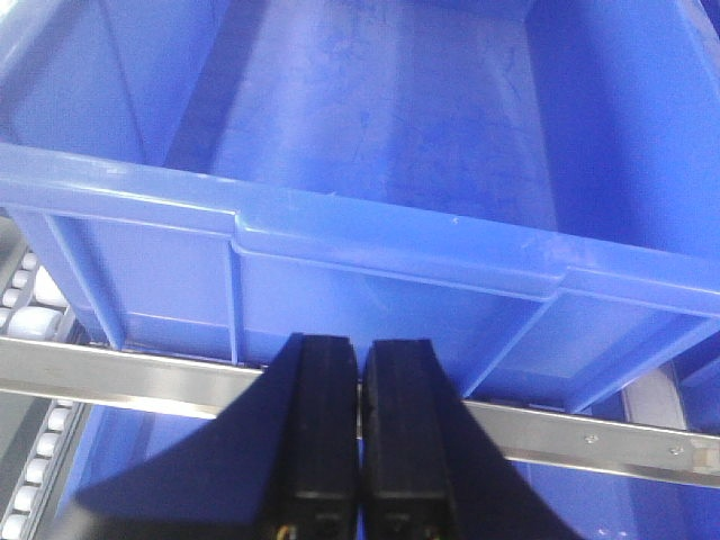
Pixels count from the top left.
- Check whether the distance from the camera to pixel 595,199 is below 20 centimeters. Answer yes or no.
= No
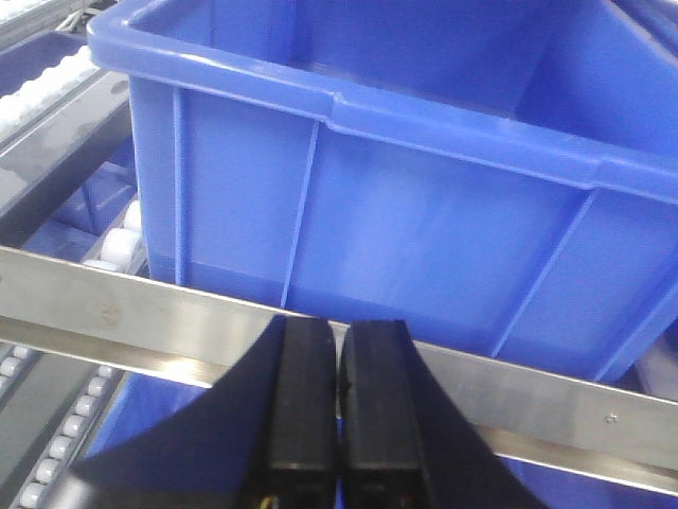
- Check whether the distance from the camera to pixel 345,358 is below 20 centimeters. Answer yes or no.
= Yes
